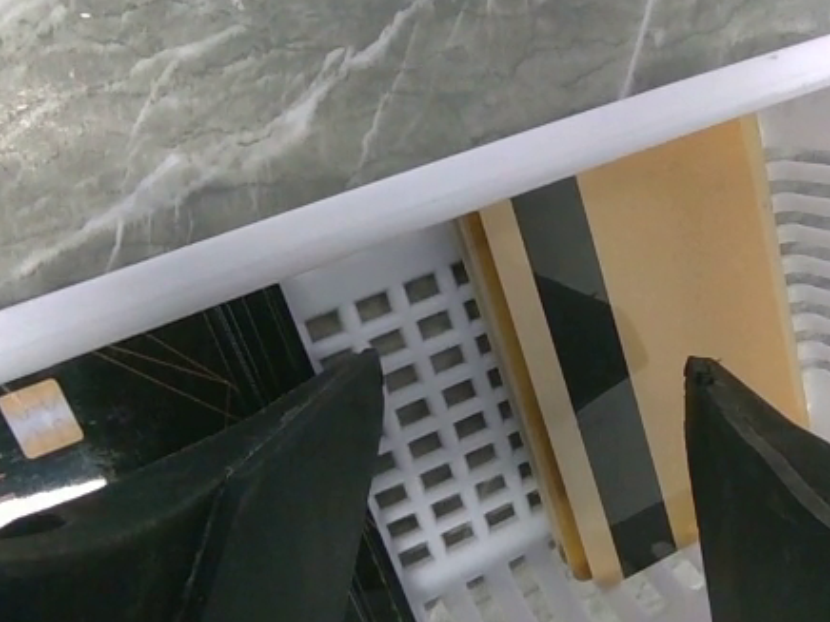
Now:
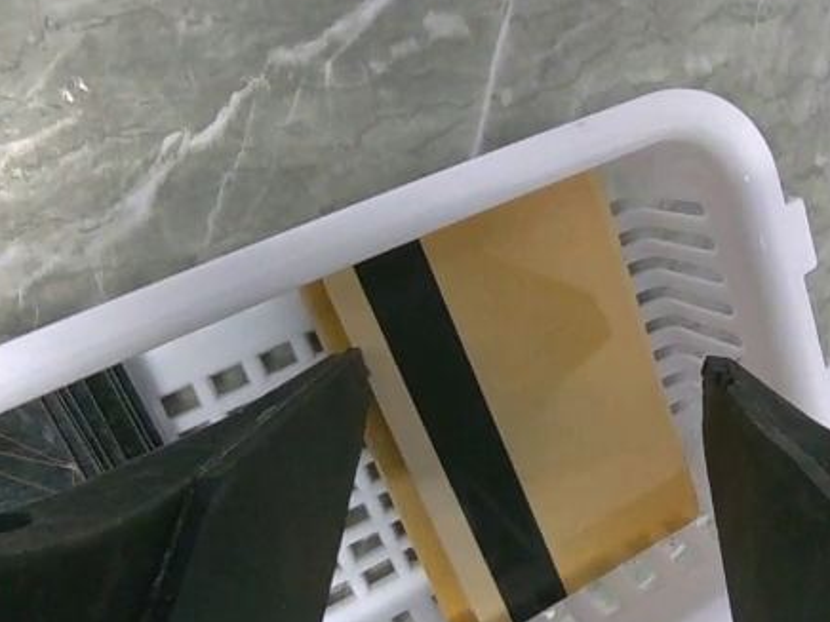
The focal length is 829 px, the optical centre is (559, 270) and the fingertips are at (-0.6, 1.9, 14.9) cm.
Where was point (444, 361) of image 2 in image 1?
[586, 302]
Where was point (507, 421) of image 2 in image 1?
[638, 368]
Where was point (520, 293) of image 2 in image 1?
[665, 238]
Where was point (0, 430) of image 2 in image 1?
[164, 340]
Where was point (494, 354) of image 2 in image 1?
[634, 299]
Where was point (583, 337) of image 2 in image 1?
[721, 288]
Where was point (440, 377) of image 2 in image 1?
[580, 319]
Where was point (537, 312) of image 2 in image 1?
[682, 259]
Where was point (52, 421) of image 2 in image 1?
[214, 334]
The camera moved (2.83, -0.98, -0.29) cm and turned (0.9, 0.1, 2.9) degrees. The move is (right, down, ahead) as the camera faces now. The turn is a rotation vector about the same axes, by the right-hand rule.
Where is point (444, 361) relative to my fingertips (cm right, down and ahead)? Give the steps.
Same point in image 1: (586, 302)
Lens distortion: small
Without the rotation = (586, 302) rotated by (-0.9, -0.1, -2.9) degrees = (586, 314)
Disparity in x = 586 - 444 = 142 px
Pixels from centre = 586 - 559 = 27 px
Depth = (focal length · move right - pixels from centre · move ahead) / disparity = (829 · 2.83 - 27 · (-0.29)) / 142 = (2346.07 - (-7.83)) / 142 = 2353.9 / 142 = 16.6 cm
Right of the camera = (x - centre x) · depth / focal length = (444 - 559) · 16.6 / 829 = -2.3 cm
Down from the camera = (y - centre y) · depth / focal length = (361 - 270) · 16.6 / 829 = 1.8 cm
Offset = (right, down, depth) - fingertips = (-2.3, 1.8, 16.6) - (-0.6, 1.9, 14.9) = (-1.7, -0.1, 1.7) cm
Between the fingers? maybe
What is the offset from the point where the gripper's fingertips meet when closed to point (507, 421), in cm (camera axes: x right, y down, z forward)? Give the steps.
Same point in image 1: (638, 368)
Lens distortion: small
Without the rotation = (638, 368) rotated by (-0.9, -0.1, -2.9) degrees = (642, 377)
Disparity in x = 642 - 507 = 135 px
Pixels from centre = 642 - 559 = 83 px
Depth = (focal length · move right - pixels from centre · move ahead) / disparity = (829 · 2.83 - 83 · (-0.29)) / 135 = (2346.07 - (-24.07)) / 135 = 2370.14 / 135 = 17.6 cm
Right of the camera = (x - centre x) · depth / focal length = (507 - 559) · 17.6 / 829 = -1.1 cm
Down from the camera = (y - centre y) · depth / focal length = (421 - 270) · 17.6 / 829 = 3.2 cm
Offset = (right, down, depth) - fingertips = (-1.1, 3.2, 17.6) - (-0.6, 1.9, 14.9) = (-0.5, 1.3, 2.7) cm
Between the fingers? no
